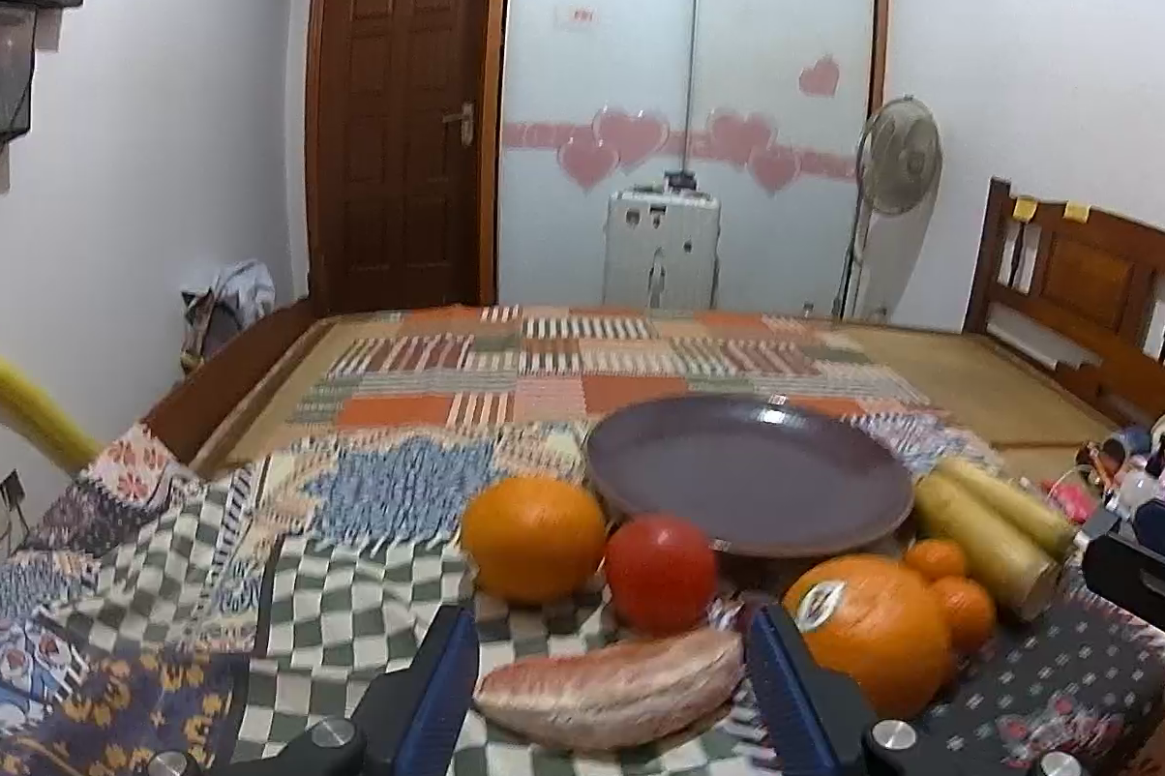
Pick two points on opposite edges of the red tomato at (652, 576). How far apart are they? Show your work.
Real span ≈ 4.4 cm
Edge pixels: (608, 587), (717, 561)
Apparent span = √((717 − 608)² + (587 − 561)²) = 112 px
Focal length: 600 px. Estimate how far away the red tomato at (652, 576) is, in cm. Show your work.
Distance from the camera = focal length × real span ÷ apparent span = 600 × 4.4 ÷ 112 = 23.6 cm
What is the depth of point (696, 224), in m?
1.765
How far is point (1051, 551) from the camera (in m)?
0.268
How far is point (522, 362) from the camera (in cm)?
107.8
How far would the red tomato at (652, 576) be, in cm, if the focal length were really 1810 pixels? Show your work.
Distance from the camera = focal length × real span ÷ apparent span = 1810 × 4.4 ÷ 112 = 71.1 cm
